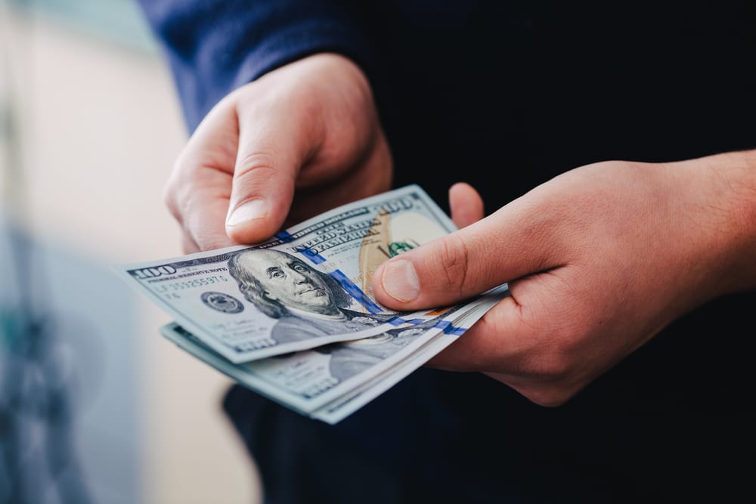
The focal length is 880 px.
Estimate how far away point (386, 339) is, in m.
0.39
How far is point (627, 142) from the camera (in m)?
0.45
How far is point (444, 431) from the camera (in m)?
0.49
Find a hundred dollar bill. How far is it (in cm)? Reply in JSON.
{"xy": [342, 361], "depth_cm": 37.6}
